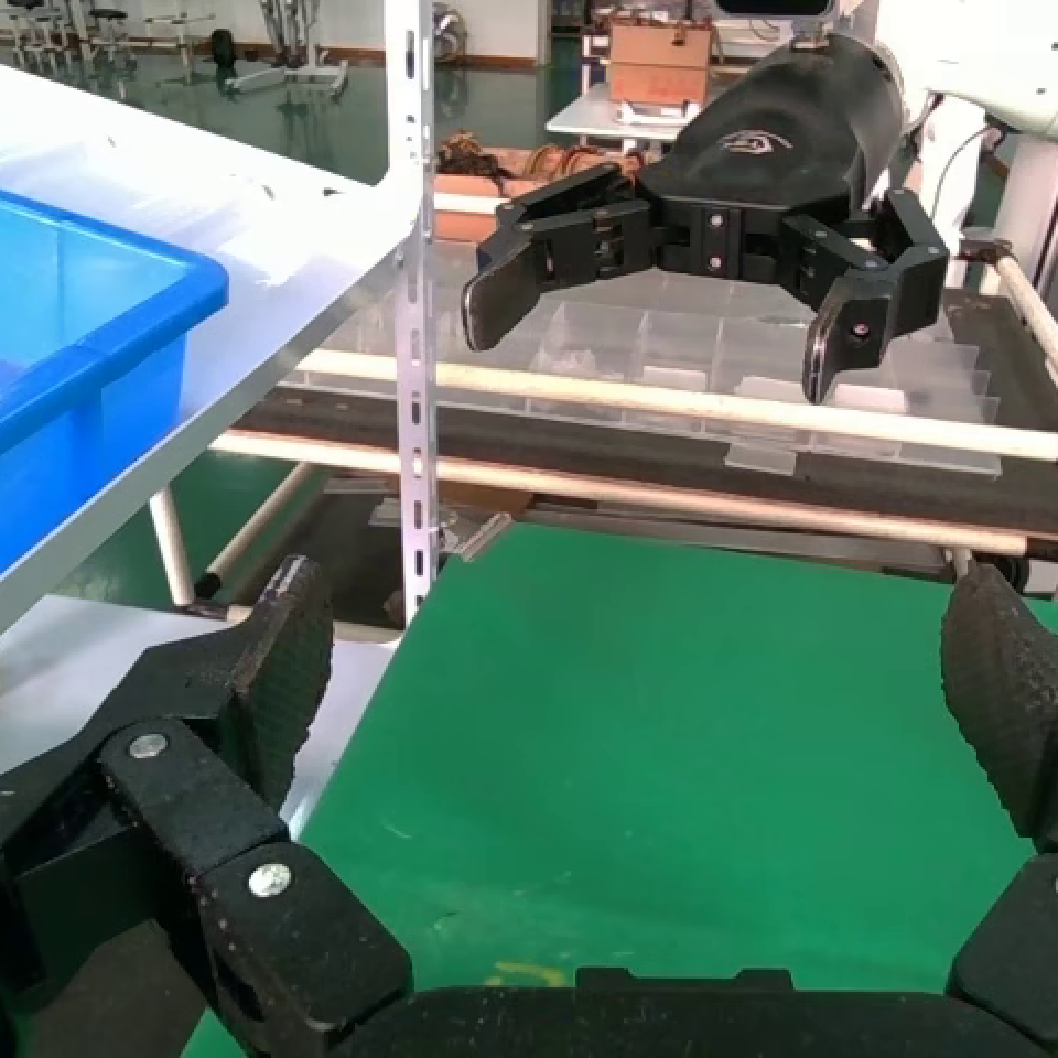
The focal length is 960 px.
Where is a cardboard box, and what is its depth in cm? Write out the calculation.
Location: (655, 54)
Edges: (609, 62), (708, 67)
Size in the image = √((708 - 609)² + (67 - 62)²) = 99 px
Physical size ≈ 30.6 cm
Depth = focal length · physical size / size in the image = 960 · 30.6 / 99 = 296.7 cm
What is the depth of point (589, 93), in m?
3.198
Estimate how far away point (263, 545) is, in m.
1.485
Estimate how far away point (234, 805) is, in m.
0.099
